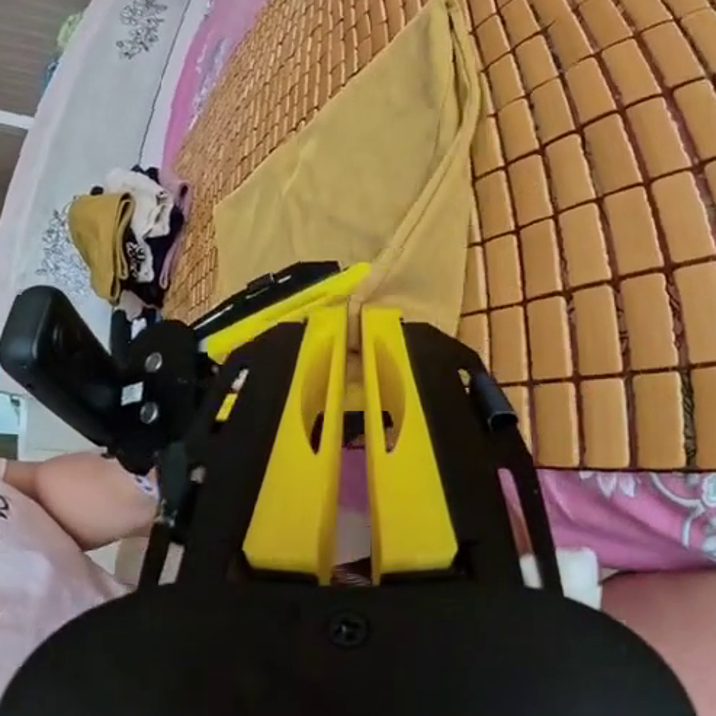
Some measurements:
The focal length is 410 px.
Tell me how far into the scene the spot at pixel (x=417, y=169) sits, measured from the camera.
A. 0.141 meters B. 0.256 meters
B.
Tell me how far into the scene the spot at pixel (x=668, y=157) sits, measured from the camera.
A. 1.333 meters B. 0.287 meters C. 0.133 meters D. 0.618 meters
C.
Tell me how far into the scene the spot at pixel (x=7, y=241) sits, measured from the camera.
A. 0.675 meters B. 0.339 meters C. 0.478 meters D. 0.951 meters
D.
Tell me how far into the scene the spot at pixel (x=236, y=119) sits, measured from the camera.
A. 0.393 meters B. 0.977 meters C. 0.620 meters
C.
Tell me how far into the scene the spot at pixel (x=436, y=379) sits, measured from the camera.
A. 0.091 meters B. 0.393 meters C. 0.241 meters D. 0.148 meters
A.
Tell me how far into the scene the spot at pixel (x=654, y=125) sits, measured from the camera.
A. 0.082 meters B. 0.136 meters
B.
